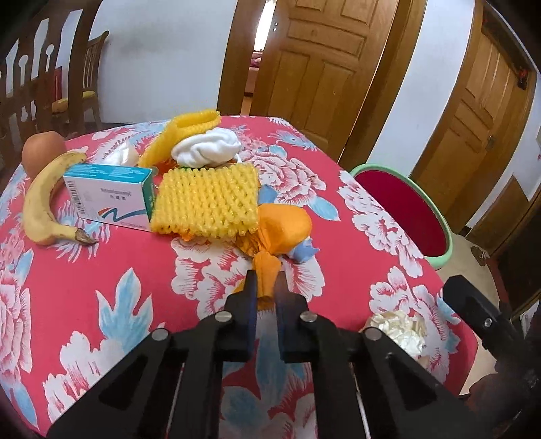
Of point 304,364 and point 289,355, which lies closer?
point 289,355

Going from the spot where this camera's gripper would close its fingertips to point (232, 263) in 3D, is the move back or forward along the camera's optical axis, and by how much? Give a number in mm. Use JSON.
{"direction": "forward", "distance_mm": 20}

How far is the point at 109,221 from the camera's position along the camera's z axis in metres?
0.141

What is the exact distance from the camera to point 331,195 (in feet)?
0.794

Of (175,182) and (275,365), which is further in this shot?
(175,182)

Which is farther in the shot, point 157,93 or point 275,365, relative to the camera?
point 157,93

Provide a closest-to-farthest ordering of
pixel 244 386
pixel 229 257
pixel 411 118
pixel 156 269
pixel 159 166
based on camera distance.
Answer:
pixel 244 386, pixel 156 269, pixel 229 257, pixel 159 166, pixel 411 118

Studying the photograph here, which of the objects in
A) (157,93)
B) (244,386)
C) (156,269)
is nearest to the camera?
(244,386)

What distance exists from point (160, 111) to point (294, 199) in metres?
1.392

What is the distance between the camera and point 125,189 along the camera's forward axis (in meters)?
0.120

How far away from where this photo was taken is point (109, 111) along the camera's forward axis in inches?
42.98

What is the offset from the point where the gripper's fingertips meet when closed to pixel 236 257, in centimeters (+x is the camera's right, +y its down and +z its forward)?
(-2.4, -0.9, 2.4)

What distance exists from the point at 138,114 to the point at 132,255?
1.534 meters

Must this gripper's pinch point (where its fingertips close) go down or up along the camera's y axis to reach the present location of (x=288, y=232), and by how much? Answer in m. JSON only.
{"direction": "up", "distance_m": 0.030}

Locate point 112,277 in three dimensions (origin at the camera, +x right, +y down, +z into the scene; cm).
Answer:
(-11.2, 3.9, 11.6)

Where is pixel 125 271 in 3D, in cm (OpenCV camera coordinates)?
(-10.3, 3.5, 12.2)

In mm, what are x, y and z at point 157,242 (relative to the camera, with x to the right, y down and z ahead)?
(-87, 15, 146)

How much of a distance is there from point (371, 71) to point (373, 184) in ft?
3.623

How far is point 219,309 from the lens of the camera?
12.4cm

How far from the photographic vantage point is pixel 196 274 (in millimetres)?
138

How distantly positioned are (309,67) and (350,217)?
137.8 centimetres

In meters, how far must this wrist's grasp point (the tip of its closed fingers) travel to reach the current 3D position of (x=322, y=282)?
0.052

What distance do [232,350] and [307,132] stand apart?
155.7cm

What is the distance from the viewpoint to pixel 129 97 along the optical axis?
103.2 cm

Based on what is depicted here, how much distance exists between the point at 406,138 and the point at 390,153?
158 mm

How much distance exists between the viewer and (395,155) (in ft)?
3.646

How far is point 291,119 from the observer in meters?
1.401
